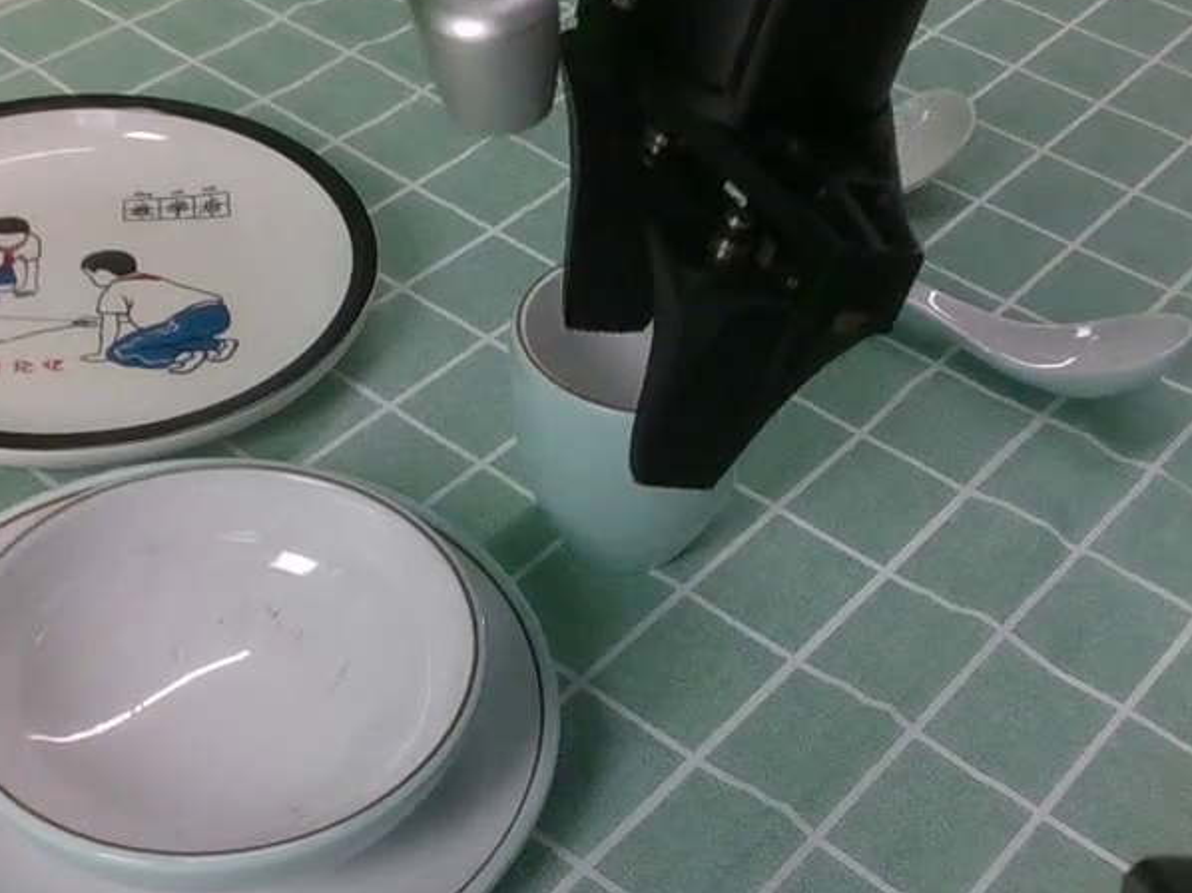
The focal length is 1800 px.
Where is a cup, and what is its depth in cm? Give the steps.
Location: (624, 519)
Edge pixels: (523, 297), (672, 556)
Size in pixels = √((672 - 523)² + (556 - 297)²) = 299 px
Actual size ≈ 8.9 cm
Distance = focal length × actual size / size in pixels = 1800 × 8.9 / 299 = 53.6 cm
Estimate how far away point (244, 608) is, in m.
0.483
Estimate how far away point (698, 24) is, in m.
0.359
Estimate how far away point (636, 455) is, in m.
0.419
